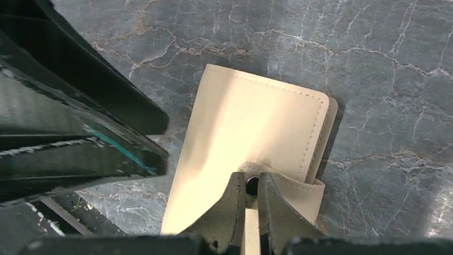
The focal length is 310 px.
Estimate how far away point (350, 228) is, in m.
0.151
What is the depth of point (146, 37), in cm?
21.3
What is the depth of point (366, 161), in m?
0.149
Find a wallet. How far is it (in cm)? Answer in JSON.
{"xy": [261, 118], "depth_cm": 15.9}
